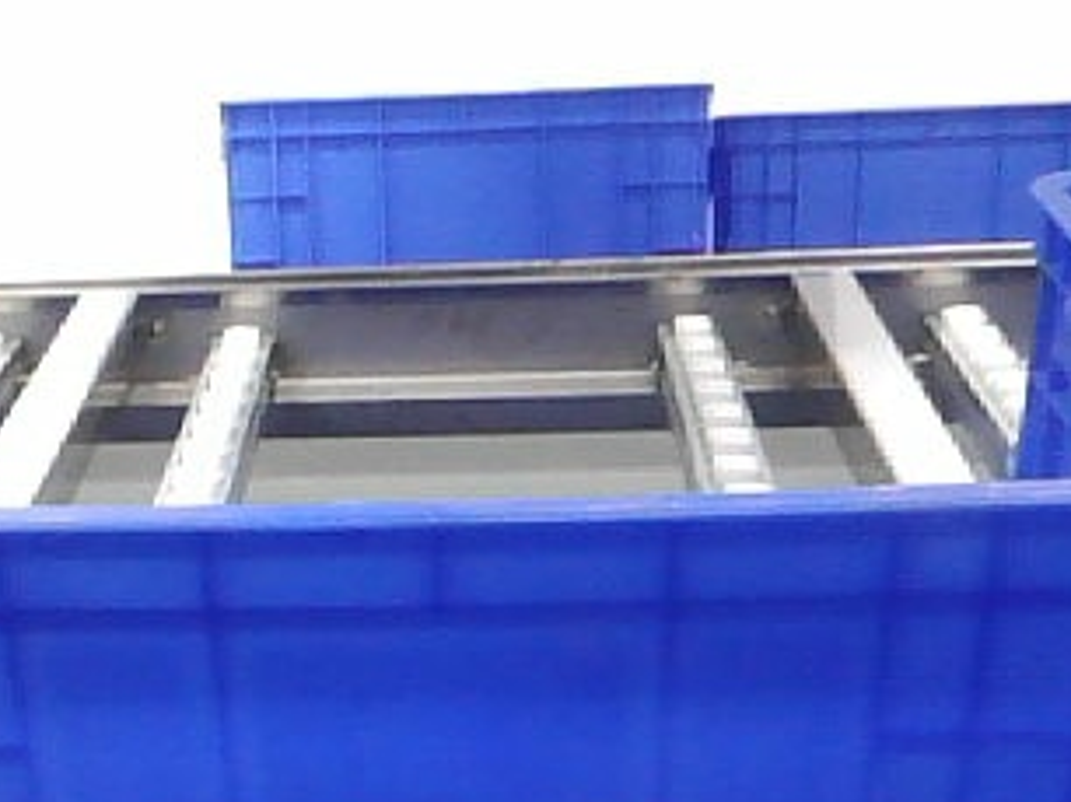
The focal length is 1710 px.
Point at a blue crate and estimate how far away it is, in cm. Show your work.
Position in the image: (509, 176)
Edge pixels: (230, 187), (706, 169)
Apparent span = √((706 − 230)² + (187 − 169)²) = 476 px
Real span ≈ 39.8 cm
Distance = focal length × real span / apparent span = 1710 × 39.8 / 476 = 143.0 cm
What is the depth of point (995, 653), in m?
0.51
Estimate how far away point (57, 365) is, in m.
1.04
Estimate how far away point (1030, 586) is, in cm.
49.6
